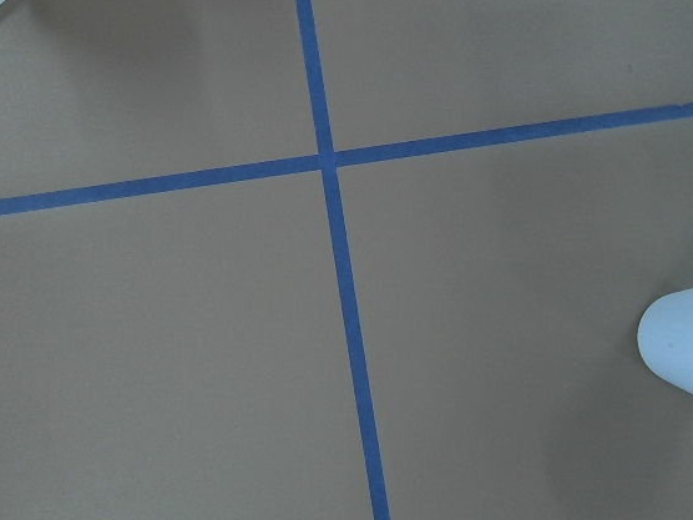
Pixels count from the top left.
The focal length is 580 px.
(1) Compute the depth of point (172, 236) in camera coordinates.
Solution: 0.363 m, roughly.
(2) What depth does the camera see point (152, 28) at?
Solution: That's 0.369 m.
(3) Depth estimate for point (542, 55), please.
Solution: Roughly 0.376 m.
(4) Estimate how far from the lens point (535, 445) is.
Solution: Point (535, 445) sits about 0.364 m away.
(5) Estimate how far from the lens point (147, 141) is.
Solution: Roughly 0.366 m from the viewpoint.
